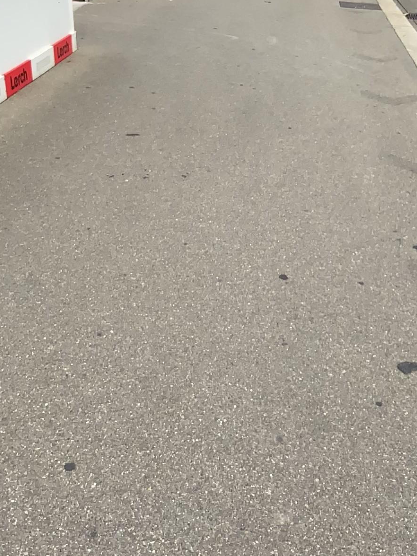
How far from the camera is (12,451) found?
198 centimetres

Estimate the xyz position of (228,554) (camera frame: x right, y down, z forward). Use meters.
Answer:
(0.05, 0.61, 1.72)

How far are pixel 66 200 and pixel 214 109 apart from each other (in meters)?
1.63

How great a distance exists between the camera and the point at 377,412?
7.14 feet

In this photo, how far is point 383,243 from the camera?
316cm

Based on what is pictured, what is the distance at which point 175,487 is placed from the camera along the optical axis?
1.89m

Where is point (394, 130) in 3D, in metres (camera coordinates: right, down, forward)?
(1.14, -0.91, 4.51)

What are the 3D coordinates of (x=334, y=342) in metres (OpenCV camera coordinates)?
(0.42, 0.21, 2.49)

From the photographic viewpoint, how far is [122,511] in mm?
1813

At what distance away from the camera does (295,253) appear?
3.04 meters

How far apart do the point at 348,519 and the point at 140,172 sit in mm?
2323

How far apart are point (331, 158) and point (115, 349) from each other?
208 centimetres

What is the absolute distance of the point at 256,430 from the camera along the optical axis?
6.86 feet

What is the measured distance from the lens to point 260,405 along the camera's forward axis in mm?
2187

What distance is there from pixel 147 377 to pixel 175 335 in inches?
9.7

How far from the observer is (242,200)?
3.49m
